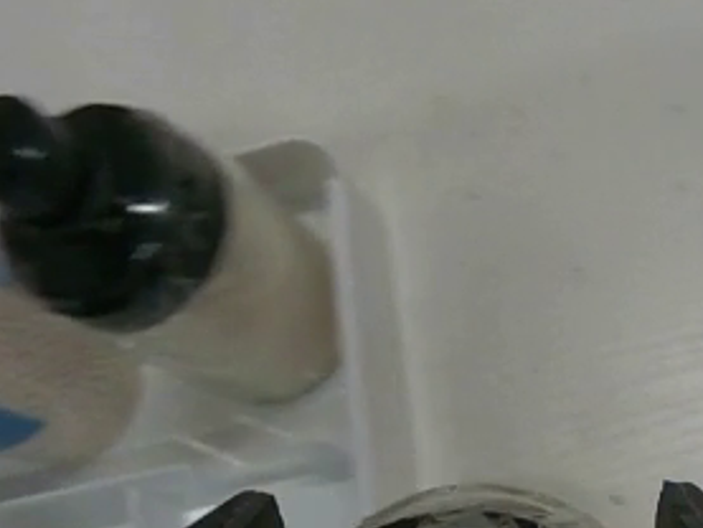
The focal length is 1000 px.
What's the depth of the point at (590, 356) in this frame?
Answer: ~320 mm
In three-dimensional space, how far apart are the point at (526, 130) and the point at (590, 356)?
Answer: ~86 mm
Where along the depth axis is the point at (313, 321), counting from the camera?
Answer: ~326 mm
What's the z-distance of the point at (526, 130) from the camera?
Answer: ~356 mm
